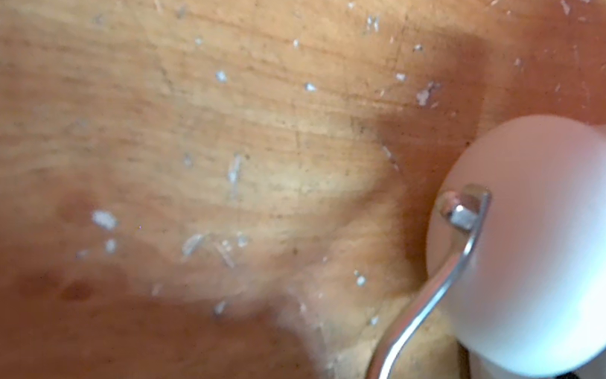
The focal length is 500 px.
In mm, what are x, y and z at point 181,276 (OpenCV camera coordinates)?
(-19, 13, 89)

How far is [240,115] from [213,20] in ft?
0.052

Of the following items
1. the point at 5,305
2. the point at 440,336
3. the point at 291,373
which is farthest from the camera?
the point at 440,336

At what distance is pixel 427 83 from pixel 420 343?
5.8cm

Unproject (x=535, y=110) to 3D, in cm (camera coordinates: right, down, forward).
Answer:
(7.0, -2.2, 13.9)

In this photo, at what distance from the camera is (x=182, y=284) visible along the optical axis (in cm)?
8.9

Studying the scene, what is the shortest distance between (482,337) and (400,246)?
0.030 metres

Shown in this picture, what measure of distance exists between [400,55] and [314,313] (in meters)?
0.056

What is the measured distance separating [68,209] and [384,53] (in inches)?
2.64

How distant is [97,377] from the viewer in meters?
0.083

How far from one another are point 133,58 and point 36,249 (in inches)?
1.17

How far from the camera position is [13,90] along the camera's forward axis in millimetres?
76

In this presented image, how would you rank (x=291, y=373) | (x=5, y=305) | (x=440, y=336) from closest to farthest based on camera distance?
(x=5, y=305)
(x=291, y=373)
(x=440, y=336)

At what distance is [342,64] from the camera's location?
0.104 meters

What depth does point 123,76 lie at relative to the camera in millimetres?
83

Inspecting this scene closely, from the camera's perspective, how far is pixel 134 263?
0.085 m

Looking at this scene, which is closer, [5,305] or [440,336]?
[5,305]

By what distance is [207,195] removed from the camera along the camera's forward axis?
0.090 m

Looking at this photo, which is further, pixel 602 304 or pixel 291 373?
pixel 291 373

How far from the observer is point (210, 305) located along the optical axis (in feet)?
0.300

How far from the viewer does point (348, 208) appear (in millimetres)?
106

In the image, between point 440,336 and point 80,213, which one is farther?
point 440,336

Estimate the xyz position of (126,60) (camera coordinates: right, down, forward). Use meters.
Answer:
(-0.027, -0.019, 0.083)
